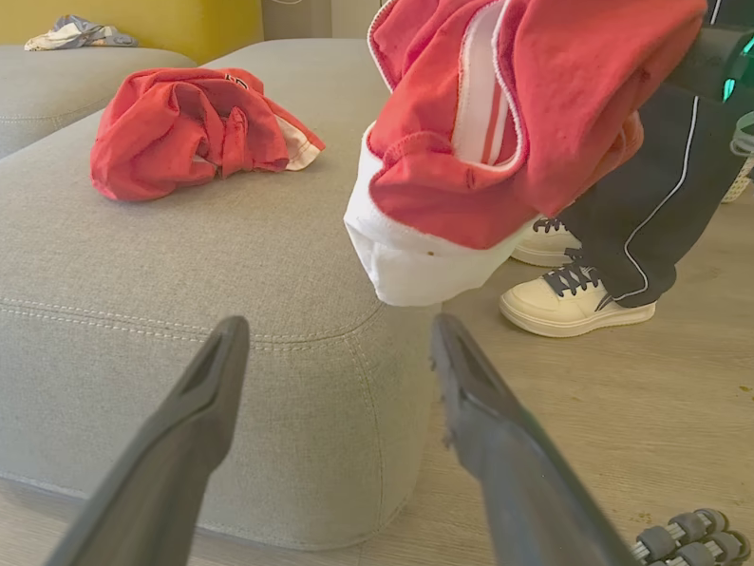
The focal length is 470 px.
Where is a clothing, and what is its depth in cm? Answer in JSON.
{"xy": [641, 215], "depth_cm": 67.5}
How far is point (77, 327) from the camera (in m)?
0.337
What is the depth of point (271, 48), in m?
1.017
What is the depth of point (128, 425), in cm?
35.6
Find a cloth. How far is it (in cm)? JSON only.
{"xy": [193, 127], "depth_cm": 39.2}
